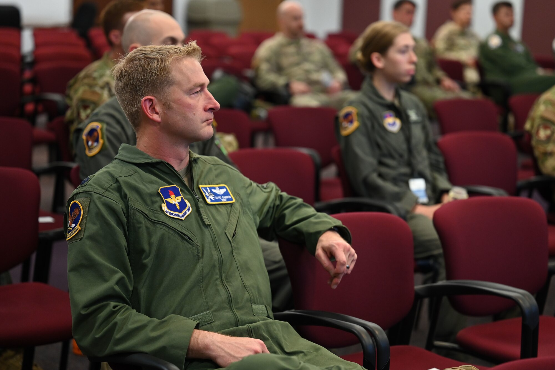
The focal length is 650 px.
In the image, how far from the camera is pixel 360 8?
42.0 feet

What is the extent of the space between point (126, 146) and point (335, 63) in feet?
14.5

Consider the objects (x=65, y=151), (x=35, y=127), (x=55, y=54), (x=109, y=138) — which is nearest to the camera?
(x=109, y=138)

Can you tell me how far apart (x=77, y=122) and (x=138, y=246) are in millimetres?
1623

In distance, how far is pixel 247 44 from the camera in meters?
8.26

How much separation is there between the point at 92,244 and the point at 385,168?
1.81m

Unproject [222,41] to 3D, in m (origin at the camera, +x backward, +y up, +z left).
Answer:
(-8.37, 1.84, 0.71)

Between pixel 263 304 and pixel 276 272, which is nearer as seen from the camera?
pixel 263 304

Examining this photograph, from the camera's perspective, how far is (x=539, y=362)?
1.29 metres

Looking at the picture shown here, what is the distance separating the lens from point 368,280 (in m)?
1.91

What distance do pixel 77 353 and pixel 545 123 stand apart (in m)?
2.42

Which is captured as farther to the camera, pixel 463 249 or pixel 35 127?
pixel 35 127

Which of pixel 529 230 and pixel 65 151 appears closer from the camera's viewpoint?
pixel 529 230

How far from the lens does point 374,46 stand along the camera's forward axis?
9.94ft

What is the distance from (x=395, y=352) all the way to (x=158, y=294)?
0.77 metres

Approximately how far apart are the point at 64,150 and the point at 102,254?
6.77 ft

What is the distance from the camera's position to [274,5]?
1327 cm

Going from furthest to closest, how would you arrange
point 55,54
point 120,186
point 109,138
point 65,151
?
point 55,54 > point 65,151 > point 109,138 > point 120,186

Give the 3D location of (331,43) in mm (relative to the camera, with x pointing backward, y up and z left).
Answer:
(-8828, 1915, -730)

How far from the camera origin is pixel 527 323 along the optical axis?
1831mm

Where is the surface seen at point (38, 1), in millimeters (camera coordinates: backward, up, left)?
(-10797, 3035, 3960)

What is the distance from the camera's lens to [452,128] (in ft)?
13.8

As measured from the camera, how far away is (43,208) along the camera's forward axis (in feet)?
13.3
